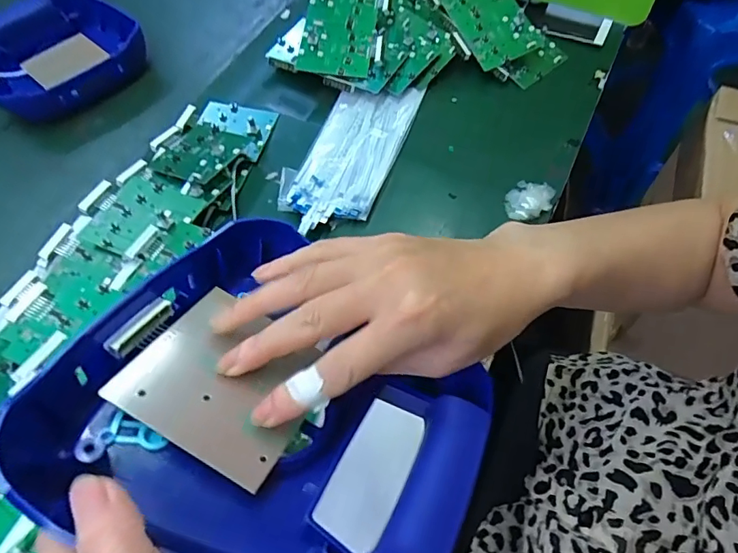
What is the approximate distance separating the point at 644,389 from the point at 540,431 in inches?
3.83

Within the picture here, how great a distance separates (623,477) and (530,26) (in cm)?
47.9

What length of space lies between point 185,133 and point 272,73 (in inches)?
5.12

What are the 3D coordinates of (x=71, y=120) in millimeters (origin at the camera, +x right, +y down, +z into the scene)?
(-333, -179, 591)

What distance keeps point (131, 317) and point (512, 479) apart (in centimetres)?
33.1

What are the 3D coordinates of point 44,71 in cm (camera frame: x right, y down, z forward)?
(-37.0, -23.9, 60.3)

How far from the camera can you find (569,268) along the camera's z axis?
24.7cm

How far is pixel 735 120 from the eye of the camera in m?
0.61

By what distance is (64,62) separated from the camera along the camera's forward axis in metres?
0.61

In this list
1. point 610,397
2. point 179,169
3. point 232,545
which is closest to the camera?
point 232,545

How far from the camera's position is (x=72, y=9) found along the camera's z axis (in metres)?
0.65

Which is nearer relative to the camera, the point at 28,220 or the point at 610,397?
the point at 610,397

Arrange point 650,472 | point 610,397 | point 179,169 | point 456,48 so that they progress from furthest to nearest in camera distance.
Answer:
point 456,48
point 179,169
point 610,397
point 650,472

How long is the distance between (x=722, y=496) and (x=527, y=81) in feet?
1.50

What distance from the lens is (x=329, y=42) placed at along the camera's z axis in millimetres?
566

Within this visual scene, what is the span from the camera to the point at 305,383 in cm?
21.9

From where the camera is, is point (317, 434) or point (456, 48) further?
point (456, 48)

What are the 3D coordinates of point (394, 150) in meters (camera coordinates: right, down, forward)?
(0.029, -0.133, 0.509)

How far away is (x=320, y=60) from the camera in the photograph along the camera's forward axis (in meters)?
0.56

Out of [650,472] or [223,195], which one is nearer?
[650,472]

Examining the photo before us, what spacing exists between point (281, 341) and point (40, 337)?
10.49 inches

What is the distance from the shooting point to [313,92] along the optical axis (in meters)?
0.59

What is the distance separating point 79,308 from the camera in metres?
0.41
